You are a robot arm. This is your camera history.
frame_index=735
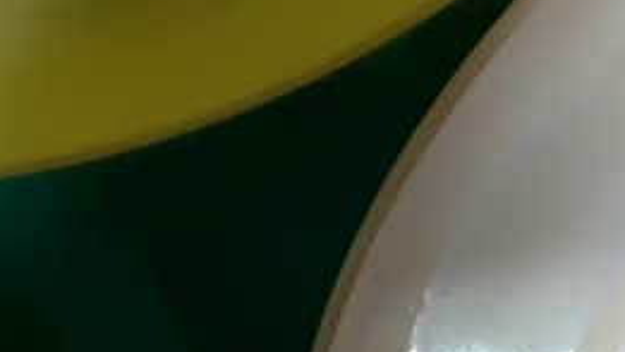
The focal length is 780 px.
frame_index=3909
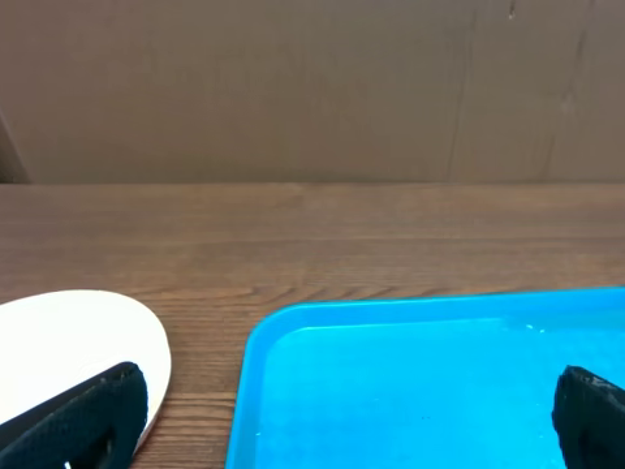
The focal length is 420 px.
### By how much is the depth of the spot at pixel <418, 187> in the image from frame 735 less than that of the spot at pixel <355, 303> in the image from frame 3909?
26.4 cm

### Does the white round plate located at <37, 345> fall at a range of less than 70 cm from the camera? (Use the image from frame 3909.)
yes

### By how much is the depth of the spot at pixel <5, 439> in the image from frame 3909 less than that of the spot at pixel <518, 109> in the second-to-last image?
2.2 cm

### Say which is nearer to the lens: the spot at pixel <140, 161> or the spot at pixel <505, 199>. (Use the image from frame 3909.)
the spot at pixel <505, 199>

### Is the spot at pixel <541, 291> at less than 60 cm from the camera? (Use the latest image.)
yes

